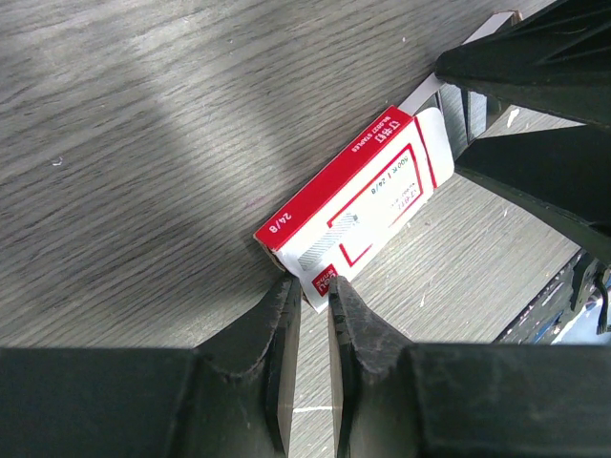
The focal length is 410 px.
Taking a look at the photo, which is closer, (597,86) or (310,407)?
(597,86)

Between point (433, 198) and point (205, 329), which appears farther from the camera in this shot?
point (433, 198)

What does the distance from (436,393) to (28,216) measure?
9.5 cm

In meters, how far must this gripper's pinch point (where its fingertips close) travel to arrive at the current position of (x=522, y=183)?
0.09

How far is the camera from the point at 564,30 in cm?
12.6

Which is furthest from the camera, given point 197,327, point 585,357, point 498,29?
point 498,29

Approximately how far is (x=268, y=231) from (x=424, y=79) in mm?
84

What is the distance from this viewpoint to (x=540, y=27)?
13.1cm

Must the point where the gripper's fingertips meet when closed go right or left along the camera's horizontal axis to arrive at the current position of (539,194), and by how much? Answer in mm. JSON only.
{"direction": "right", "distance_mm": 83}

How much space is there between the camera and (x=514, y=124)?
0.687 ft

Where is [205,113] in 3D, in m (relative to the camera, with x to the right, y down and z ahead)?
(-0.026, -0.030, 0.107)

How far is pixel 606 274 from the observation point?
0.42 metres

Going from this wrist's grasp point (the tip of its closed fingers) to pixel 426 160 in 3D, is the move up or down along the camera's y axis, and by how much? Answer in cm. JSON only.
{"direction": "up", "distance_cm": 4.4}

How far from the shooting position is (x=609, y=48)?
112 mm

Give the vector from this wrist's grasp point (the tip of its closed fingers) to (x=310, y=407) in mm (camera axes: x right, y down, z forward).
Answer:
(1, 66, 45)

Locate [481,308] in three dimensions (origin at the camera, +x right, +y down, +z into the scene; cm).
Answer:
(12.1, 5.5, 27.9)

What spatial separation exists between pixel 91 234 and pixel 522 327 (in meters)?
0.37

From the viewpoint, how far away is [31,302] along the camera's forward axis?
0.326ft

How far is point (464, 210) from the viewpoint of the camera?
212 millimetres

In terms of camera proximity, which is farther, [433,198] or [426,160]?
[433,198]

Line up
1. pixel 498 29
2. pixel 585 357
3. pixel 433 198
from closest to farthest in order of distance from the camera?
pixel 585 357
pixel 498 29
pixel 433 198

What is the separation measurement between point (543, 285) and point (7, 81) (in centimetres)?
38.6

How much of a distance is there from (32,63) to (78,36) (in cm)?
1.0

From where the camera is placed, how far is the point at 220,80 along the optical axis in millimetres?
107

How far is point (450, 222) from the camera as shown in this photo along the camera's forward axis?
20.7 cm

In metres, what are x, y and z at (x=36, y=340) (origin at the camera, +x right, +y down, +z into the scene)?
(-0.067, 0.028, 0.104)

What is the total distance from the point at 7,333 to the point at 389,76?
0.440 ft
